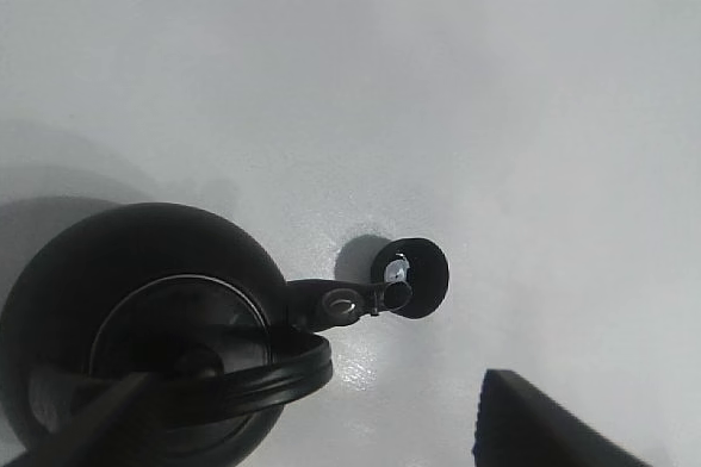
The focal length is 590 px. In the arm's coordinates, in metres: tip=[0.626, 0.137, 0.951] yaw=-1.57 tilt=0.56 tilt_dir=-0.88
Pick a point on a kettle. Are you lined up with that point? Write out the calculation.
Kettle: at (142, 346)
Going straight down, the gripper lands at: (180, 338)
Error right in the picture ≈ -0.013 m
Error up in the picture ≈ -0.002 m
Picture right, in the arm's axes = (cos(yaw), sin(yaw)) = (cos(-1.57), sin(-1.57)) = (0.001, -1.000)
Picture up, in the arm's axes = (-sin(yaw), cos(yaw)) = (1.000, 0.001)
Move = error right · picture right + error up · picture up = -0.013 · (0.001, -1.000) + (-0.002) · (1.000, 0.001) = (-0.002, 0.013) m
Target = tip + move = (0.626, 0.137) + (-0.002, 0.013) = (0.624, 0.150) m
Length of the move = √((-0.002)² + 0.013²) = 0.013 m
Lined up (within 0.02 m)? 0.013 < 0.02, so yes
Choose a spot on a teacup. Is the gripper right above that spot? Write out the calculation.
Teacup: at (415, 278)
Going straight down, the gripper lands at: (180, 338)
Error right in the picture ≈ 0.164 m
Error up in the picture ≈ 0.018 m
Picture right, in the arm's axes = (cos(yaw), sin(yaw)) = (cos(-1.57), sin(-1.57)) = (0.001, -1.000)
Picture up, in the arm's axes = (-sin(yaw), cos(yaw)) = (1.000, 0.001)
Move = error right · picture right + error up · picture up = 0.164 · (0.001, -1.000) + 0.018 · (1.000, 0.001) = (0.018, -0.164) m
Target = tip + move = (0.626, 0.137) + (0.018, -0.164) = (0.644, -0.027) m
Length of the move = √(0.018² + (-0.164)²) = 0.165 m
Lined up (within 0.02 m)? 0.165 ≥ 0.02, so no
